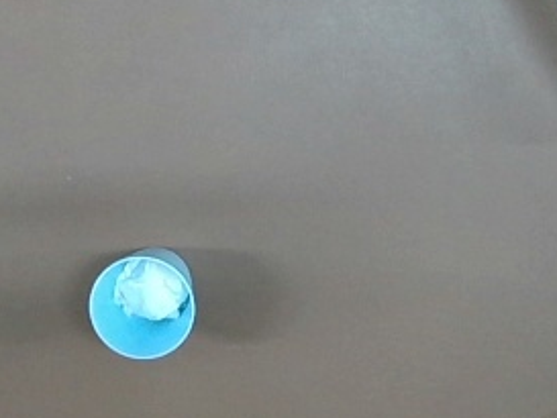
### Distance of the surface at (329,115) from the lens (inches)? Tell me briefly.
Its depth is about 24.5 in.

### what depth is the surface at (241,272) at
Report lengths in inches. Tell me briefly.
I'd estimate 25.4 in.

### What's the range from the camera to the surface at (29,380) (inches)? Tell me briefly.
Somewhere near 25.9 in.

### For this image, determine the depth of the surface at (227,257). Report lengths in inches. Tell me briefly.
25.3 in, roughly.

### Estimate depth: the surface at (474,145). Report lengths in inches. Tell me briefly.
The depth is 24.7 in.

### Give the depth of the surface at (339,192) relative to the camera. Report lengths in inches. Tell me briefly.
Roughly 24.9 in.

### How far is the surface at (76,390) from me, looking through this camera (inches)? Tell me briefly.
Estimated at 26.0 in.

